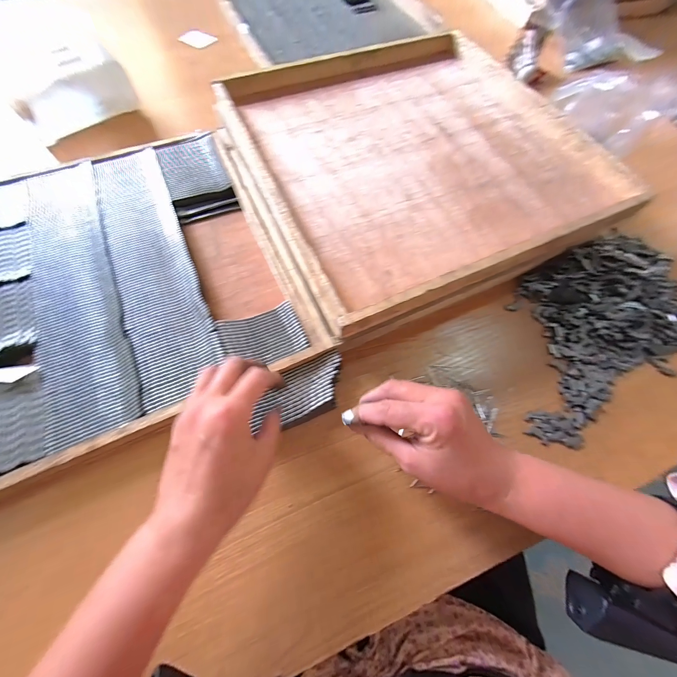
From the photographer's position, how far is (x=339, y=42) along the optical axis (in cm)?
57.6

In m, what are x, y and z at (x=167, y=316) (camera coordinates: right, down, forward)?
(-0.185, -0.024, 0.313)

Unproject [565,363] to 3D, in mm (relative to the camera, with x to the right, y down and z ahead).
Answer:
(257, 28, 328)

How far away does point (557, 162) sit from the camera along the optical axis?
1.212 ft

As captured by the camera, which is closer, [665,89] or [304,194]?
[304,194]

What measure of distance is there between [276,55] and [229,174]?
0.31 metres

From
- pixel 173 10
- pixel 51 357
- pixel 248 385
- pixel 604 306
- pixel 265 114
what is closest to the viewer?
pixel 248 385

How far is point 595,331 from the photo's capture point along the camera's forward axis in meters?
0.34

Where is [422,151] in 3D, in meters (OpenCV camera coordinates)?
(0.108, -0.239, 0.369)

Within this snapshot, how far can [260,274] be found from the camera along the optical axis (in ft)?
1.19

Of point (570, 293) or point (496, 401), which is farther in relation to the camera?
point (570, 293)

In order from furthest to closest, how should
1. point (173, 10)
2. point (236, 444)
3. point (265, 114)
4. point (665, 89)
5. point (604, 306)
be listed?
point (173, 10) → point (665, 89) → point (265, 114) → point (604, 306) → point (236, 444)

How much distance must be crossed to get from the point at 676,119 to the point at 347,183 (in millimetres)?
708

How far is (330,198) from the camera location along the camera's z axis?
0.33 m

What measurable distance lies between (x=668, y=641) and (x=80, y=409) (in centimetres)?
49.0

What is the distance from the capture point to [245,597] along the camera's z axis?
0.24 metres

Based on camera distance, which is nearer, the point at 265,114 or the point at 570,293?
the point at 570,293

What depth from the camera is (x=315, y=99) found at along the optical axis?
412mm

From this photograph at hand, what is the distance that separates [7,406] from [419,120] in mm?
564

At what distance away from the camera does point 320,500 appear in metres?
0.27

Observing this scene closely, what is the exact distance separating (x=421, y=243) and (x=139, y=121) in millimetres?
528

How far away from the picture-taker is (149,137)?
0.49 m

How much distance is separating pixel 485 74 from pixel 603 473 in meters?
0.55
